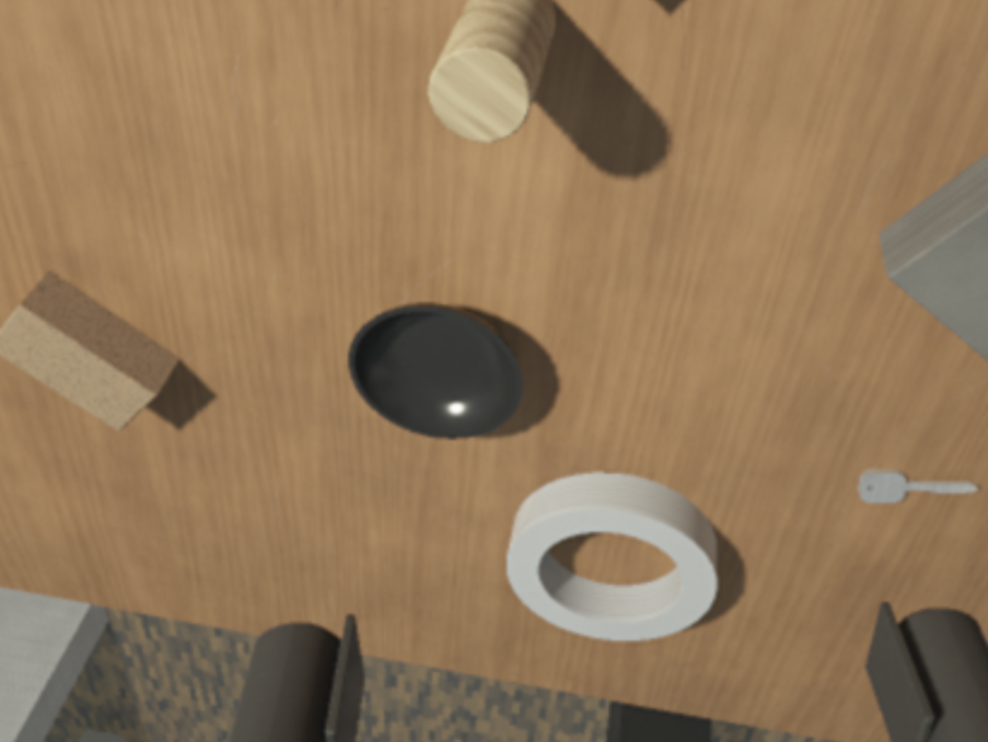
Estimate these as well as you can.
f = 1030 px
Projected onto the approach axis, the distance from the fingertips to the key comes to 28 centimetres.
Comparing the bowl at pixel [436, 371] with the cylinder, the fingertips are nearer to the cylinder.
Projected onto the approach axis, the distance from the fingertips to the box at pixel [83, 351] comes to 31 centimetres.
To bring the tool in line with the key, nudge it right.
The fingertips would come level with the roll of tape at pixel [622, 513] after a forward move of 28 centimetres.
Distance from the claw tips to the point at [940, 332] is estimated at 35 centimetres.
